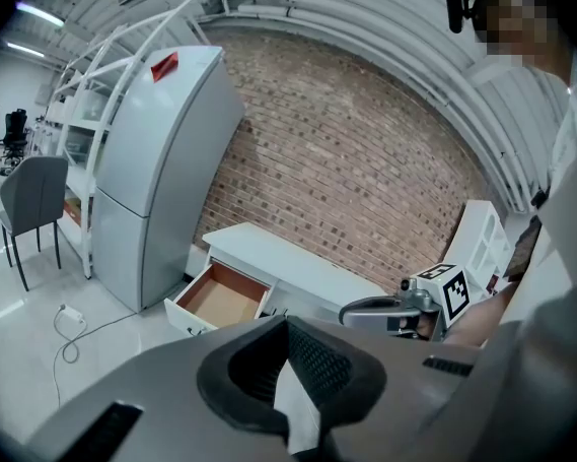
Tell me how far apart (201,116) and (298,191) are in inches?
30.39

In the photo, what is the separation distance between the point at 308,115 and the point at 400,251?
1.356 metres

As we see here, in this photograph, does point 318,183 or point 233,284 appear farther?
point 318,183

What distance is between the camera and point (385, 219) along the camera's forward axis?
1136 mm

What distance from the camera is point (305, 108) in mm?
1024

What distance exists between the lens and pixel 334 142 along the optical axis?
106.0 cm

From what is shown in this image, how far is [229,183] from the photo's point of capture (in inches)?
44.08

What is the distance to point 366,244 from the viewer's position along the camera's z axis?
3.832 ft

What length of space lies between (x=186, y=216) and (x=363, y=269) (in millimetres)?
1427

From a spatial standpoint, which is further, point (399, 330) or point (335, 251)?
point (335, 251)

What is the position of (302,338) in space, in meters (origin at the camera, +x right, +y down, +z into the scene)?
(0.009, 0.064, 0.078)

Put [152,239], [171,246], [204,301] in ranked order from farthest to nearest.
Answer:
[171,246], [152,239], [204,301]

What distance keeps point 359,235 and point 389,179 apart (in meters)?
0.526

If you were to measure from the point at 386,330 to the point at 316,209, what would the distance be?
102.8 centimetres

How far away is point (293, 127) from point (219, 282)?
1.165m

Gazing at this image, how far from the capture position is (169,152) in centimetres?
55.2

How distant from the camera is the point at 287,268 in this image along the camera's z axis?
67.9 centimetres

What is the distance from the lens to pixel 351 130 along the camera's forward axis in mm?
1041

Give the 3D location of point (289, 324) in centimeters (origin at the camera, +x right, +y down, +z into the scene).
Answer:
(0.1, 6.7, 9.8)

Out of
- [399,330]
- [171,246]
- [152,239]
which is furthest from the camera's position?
[171,246]

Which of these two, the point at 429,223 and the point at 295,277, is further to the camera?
the point at 429,223

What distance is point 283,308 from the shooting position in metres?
1.210

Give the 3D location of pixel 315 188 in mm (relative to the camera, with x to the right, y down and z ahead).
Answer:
(203, -319, 1114)
